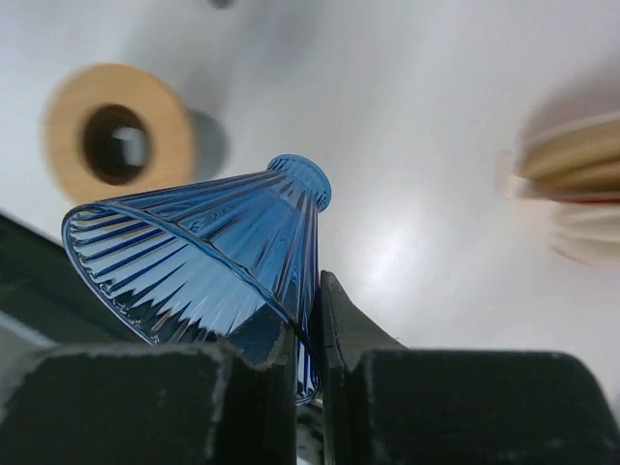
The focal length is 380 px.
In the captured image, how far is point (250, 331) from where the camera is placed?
8.6 centimetres

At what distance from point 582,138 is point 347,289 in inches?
10.65

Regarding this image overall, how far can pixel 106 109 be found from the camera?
0.938 feet

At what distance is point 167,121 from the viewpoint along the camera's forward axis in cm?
28.0

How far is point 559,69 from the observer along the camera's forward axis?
0.376 metres

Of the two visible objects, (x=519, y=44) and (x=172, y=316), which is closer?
(x=172, y=316)

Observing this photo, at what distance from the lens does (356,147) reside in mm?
408

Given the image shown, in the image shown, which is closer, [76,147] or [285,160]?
[285,160]

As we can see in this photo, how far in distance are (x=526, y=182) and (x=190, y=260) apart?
0.371 meters

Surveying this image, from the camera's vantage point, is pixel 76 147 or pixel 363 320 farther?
pixel 76 147

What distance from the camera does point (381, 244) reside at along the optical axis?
0.427 meters

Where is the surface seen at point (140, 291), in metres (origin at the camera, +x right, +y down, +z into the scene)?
(-0.069, 0.022, 0.149)

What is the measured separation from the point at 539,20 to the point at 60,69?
50.8cm

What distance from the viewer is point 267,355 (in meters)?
0.072

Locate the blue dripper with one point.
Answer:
[214, 263]

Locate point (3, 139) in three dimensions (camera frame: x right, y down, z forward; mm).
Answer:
(-366, -113, 441)

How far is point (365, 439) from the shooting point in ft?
0.117

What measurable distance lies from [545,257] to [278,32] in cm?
37.6
